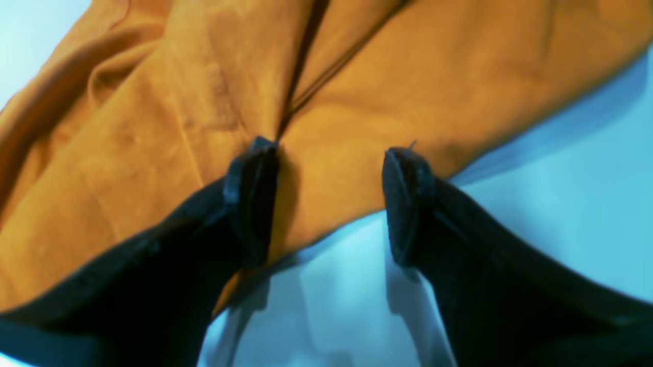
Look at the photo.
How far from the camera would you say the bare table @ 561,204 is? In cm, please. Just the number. 11.3
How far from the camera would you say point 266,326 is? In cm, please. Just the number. 10.5
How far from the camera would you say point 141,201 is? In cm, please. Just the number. 10.9
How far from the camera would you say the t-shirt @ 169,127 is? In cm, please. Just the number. 11.4
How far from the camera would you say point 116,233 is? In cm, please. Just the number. 10.7
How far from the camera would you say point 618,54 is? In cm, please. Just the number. 11.5
